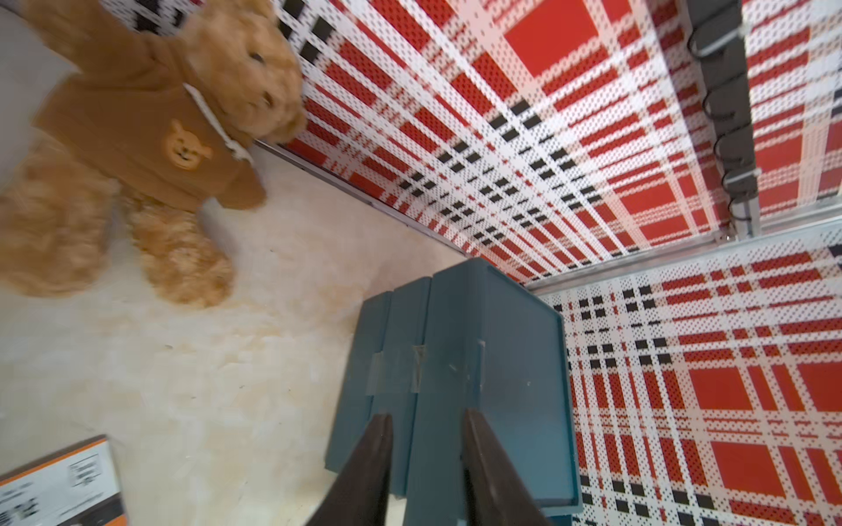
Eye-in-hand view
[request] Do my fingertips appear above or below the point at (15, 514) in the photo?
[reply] Above.
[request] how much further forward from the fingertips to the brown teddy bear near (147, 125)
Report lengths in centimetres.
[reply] Approximately 20.3 cm.
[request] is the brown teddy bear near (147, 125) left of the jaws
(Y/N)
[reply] Y.
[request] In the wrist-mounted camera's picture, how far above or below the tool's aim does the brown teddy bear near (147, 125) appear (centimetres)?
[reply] Up: 7.1 cm.
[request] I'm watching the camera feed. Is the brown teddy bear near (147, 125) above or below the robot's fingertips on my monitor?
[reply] Above.
